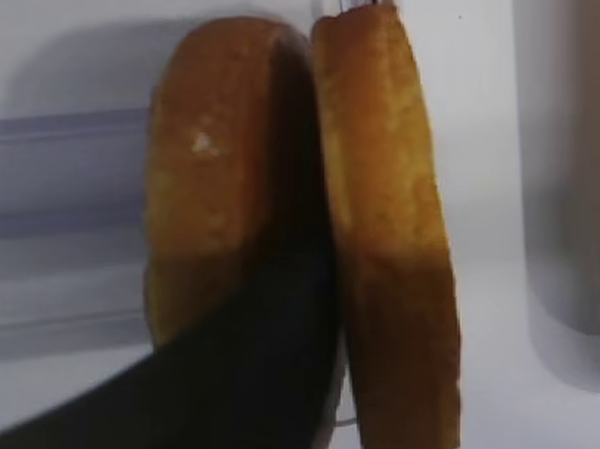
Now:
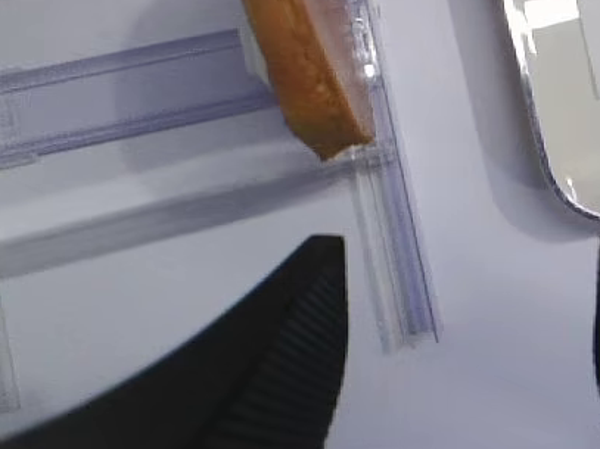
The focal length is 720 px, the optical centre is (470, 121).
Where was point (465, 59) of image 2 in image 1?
[526, 174]
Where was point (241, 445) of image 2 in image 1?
on the gripper
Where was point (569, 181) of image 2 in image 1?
out of view
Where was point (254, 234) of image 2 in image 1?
hidden
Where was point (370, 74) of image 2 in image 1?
hidden
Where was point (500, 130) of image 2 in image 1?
[555, 264]
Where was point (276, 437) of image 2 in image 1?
on the gripper
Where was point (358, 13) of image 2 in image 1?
hidden
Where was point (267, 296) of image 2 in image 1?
on the gripper
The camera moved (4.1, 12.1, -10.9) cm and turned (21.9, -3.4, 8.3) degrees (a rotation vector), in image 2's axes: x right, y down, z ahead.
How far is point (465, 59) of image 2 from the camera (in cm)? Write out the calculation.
Same point in image 1: (526, 174)
Lens distortion: small
Corrected for the turn = (526, 174) rotated by (-21.9, 3.4, -8.3) degrees = (608, 461)
Disparity in y = 461 − 59 = 402 px
Pixels from centre = 461 − 121 = 340 px
Depth = (focal length × move down − pixels from centre × move ahead) ÷ disparity = (720 × 12.1 − 340 × (-10.9)) ÷ 402 = (8712 − (-3706)) ÷ 402 = 12418 ÷ 402 = 30.9 cm
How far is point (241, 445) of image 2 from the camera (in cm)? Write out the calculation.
Same point in image 1: it moves with the camera, so can't triangulate
Depth by eye ≈ 7.0 cm
